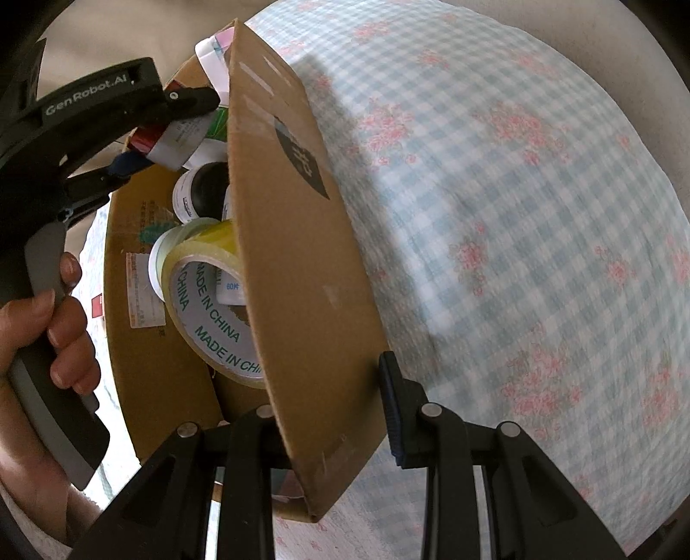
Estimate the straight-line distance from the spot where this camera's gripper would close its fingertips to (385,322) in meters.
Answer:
0.17

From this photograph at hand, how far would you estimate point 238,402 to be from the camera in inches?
14.38

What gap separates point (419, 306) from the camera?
0.28m

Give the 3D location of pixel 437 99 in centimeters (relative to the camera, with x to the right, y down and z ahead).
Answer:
(12.3, -25.9, 27.3)

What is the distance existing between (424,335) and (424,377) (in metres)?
0.04

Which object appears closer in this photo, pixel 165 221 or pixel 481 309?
pixel 481 309

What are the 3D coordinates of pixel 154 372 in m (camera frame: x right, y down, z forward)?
(-0.270, 0.113, 0.296)

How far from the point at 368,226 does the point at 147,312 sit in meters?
0.34

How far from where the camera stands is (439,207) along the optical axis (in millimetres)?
269

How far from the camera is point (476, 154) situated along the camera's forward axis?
0.25m

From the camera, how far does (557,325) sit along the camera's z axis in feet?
0.69

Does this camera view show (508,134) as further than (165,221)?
No

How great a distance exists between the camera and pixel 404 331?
11.07 inches

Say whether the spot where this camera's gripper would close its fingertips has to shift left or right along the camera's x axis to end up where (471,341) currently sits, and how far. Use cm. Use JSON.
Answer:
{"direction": "right", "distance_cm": 12.9}

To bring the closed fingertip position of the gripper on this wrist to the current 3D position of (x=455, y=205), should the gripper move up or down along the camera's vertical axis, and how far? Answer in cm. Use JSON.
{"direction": "up", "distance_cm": 13.2}

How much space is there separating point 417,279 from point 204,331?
0.26 m

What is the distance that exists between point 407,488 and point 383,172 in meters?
0.39

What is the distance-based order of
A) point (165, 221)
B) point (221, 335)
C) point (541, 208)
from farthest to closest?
point (165, 221)
point (221, 335)
point (541, 208)

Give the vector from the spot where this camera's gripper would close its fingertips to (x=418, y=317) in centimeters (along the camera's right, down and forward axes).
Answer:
(7.7, -1.1, 14.6)

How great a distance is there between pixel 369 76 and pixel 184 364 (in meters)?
0.53

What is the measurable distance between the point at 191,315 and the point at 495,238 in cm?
35.1

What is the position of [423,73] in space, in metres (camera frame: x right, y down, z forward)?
(0.115, -0.325, 0.282)

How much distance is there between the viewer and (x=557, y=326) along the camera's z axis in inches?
8.32

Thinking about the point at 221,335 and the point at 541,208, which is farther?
the point at 221,335

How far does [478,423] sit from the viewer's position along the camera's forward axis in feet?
0.78

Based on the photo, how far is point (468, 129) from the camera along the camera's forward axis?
256mm

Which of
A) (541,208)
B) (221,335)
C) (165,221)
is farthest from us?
(165,221)
